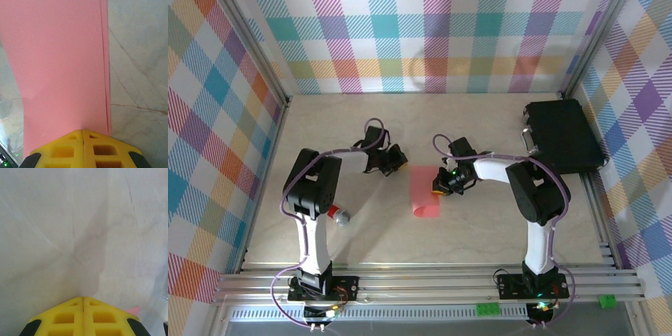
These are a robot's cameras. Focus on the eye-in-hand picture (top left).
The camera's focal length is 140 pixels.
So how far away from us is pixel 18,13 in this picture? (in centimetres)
That's 7.6 cm.

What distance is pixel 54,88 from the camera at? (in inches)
It's about 3.4 in away.

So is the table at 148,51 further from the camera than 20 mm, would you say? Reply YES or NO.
YES

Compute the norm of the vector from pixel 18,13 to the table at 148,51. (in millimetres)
~71 mm

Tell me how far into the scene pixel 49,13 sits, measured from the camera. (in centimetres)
I'd say 6.2 cm.

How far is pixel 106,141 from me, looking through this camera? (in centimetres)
Looks like 7.3 cm.

